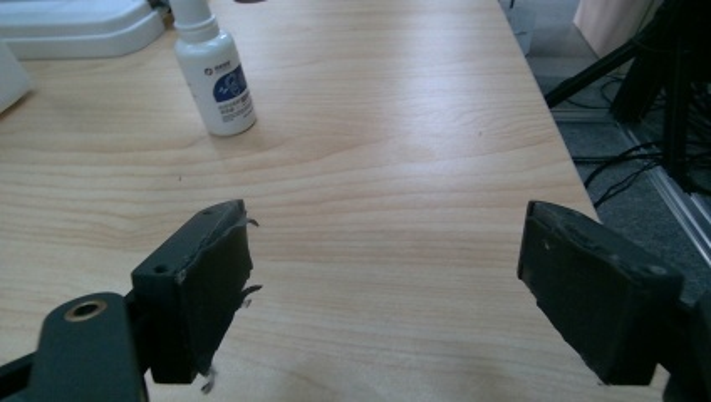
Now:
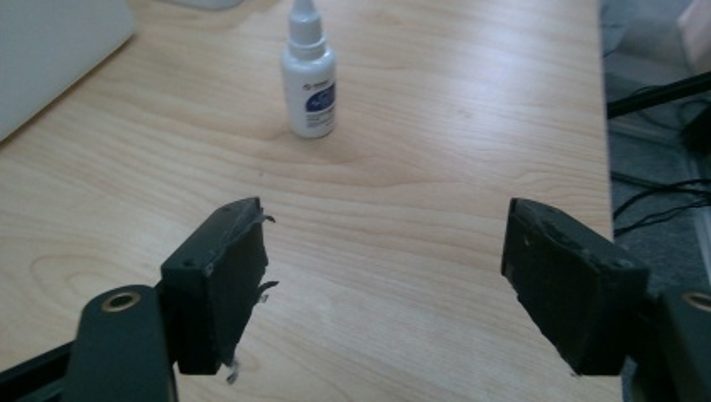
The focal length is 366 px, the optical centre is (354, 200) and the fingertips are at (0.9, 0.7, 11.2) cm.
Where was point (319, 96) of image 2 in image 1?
[225, 81]
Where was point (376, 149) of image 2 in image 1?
[304, 130]
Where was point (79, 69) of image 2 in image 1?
out of view
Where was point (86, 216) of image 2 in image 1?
out of view
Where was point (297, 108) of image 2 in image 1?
[206, 100]
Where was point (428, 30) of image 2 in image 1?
[340, 29]
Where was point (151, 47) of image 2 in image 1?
[52, 98]
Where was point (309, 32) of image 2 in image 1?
[196, 10]
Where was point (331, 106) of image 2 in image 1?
[243, 94]
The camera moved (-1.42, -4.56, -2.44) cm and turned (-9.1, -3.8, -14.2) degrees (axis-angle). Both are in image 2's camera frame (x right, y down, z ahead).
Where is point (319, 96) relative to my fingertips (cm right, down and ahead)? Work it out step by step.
In image 1: (225, 81)
Lens distortion: small
Corrected for the turn = (225, 81) rotated by (9.1, 3.8, 14.2) degrees = (285, -11)
Parallax in y = -11 - 96 = -107 px
Pixels from centre = -11 - 200 = -211 px
Depth = (focal length · move down - pixels from centre · move ahead) / parallax = (366 · (-4.56) - (-211) · (-2.44)) / (-107) = (-1668.96 - 514.84) / (-107) = -2183.8 / (-107) = 20.4 cm
Right of the camera = (x - centre x) · depth / focal length = (319 - 354) · 20.4 / 366 = -2.0 cm
Down from the camera = (y - centre y) · depth / focal length = (96 - 200) · 20.4 / 366 = -5.8 cm
From the fingertips = (right, down, depth) - fingertips = (-2.0, -5.8, 20.4) - (0.9, 0.7, 11.2) = (-2.9, -6.5, 9.2) cm
Is that point where the fingertips would close? no
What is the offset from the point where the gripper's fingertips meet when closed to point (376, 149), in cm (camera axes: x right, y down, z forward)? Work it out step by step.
In image 1: (304, 130)
Lens distortion: small
Corrected for the turn = (304, 130) rotated by (9.1, 3.8, 14.2) degrees = (353, 61)
Parallax in y = 61 - 149 = -88 px
Pixels from centre = 61 - 200 = -139 px
Depth = (focal length · move down - pixels from centre · move ahead) / parallax = (366 · (-4.56) - (-139) · (-2.44)) / (-88) = (-1668.96 - 339.16) / (-88) = -2008.12 / (-88) = 22.8 cm
Right of the camera = (x - centre x) · depth / focal length = (376 - 354) · 22.8 / 366 = 1.4 cm
Down from the camera = (y - centre y) · depth / focal length = (149 - 200) · 22.8 / 366 = -3.2 cm
From the fingertips = (right, down, depth) - fingertips = (1.4, -3.2, 22.8) - (0.9, 0.7, 11.2) = (0.5, -3.9, 11.6) cm
Is that point where the fingertips would close? no
